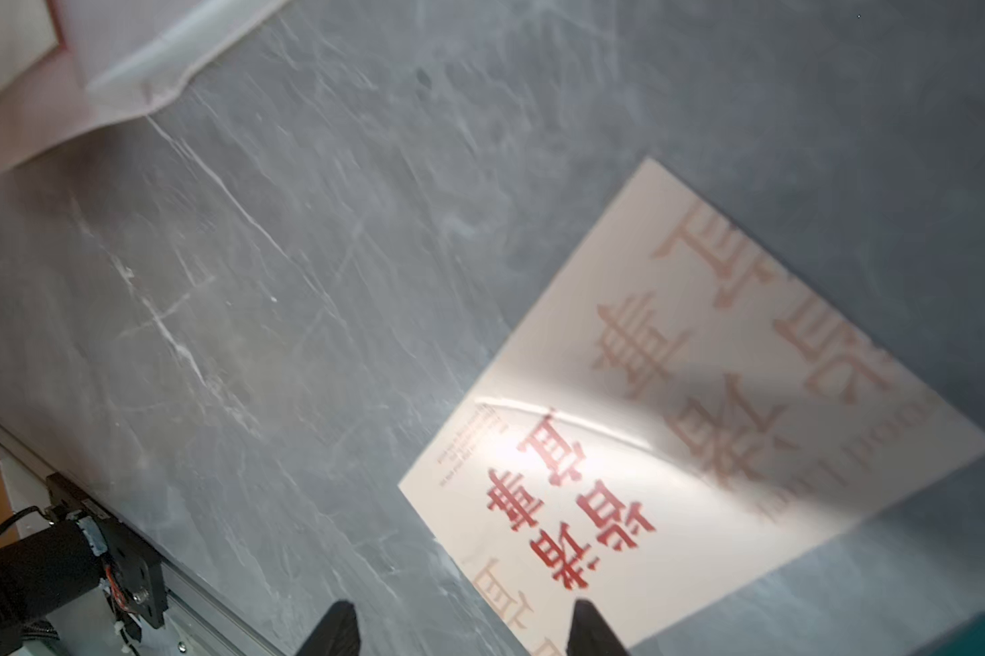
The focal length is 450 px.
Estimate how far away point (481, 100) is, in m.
0.134
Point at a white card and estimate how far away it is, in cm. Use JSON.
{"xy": [686, 423], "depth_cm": 12.3}
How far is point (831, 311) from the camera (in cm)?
10.2
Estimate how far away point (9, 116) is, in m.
0.235
